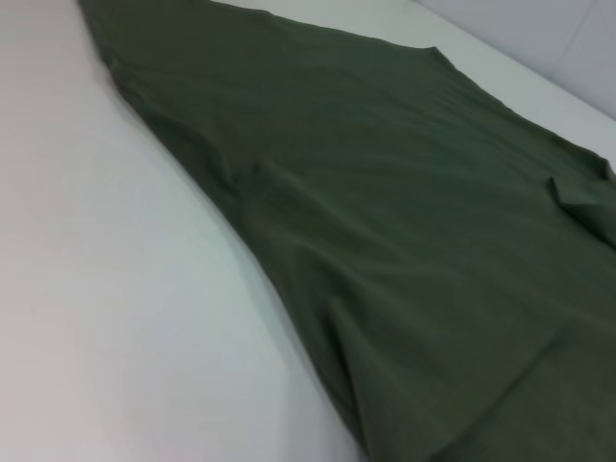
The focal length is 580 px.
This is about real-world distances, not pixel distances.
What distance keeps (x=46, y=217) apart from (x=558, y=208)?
1.364 ft

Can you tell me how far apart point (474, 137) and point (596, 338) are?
1.001 feet

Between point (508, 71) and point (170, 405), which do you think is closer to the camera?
point (170, 405)

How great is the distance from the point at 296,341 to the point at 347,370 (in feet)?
0.087

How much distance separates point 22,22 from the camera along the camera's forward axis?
477mm

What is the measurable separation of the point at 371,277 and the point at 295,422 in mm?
113

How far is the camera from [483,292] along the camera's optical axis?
0.356 metres

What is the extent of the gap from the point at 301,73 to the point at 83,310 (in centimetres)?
41.9

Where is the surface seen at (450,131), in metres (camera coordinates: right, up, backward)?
(0.153, 0.106, -0.604)

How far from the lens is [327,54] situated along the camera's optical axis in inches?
27.43

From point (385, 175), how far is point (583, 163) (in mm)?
306

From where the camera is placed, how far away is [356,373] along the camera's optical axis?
259 mm

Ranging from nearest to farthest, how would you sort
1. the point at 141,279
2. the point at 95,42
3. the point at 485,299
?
the point at 141,279
the point at 485,299
the point at 95,42

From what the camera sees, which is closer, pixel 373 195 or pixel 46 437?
pixel 46 437

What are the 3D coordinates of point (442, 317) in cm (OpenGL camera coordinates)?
(7.6, -4.5, -31.8)

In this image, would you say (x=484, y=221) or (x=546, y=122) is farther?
(x=546, y=122)

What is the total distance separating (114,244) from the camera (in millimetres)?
284

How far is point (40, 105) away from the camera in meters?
0.375

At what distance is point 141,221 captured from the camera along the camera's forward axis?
0.306 meters

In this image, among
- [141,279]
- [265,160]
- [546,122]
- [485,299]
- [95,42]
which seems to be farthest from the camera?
[546,122]

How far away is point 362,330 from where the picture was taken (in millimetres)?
285

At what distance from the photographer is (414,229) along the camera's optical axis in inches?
15.49

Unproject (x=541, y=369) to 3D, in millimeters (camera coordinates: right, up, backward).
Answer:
(126, -71, -311)
